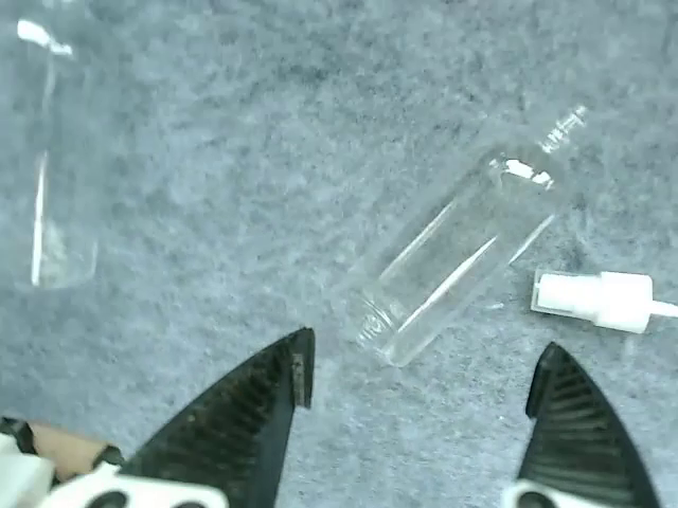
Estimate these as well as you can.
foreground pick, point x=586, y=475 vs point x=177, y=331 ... point x=586, y=475
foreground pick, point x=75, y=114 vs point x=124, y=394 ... point x=75, y=114
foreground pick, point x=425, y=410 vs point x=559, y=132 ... point x=559, y=132
